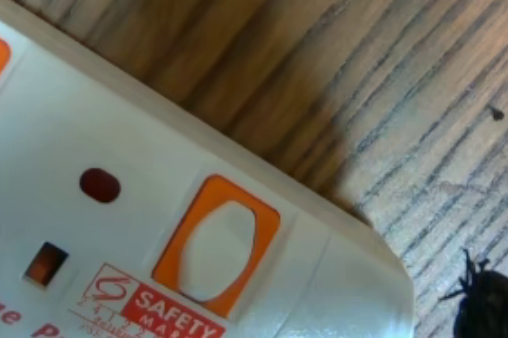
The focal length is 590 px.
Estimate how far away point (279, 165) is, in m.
0.123
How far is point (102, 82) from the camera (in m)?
0.100
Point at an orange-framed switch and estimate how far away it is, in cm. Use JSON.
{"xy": [228, 226], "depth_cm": 10.2}
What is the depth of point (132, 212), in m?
0.100
